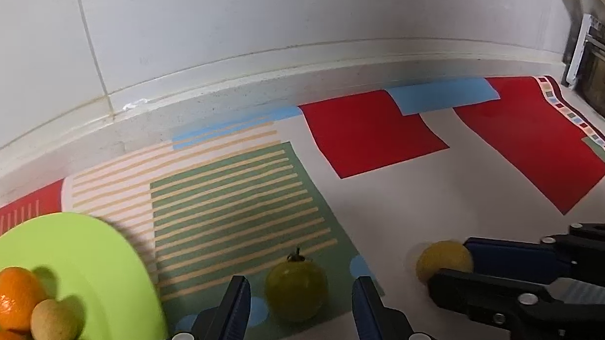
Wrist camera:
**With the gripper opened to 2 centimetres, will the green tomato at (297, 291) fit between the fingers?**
no

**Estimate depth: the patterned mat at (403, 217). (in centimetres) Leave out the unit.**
17.5

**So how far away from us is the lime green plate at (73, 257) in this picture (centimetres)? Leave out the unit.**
14.0

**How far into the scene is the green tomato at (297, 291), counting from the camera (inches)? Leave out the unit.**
4.8

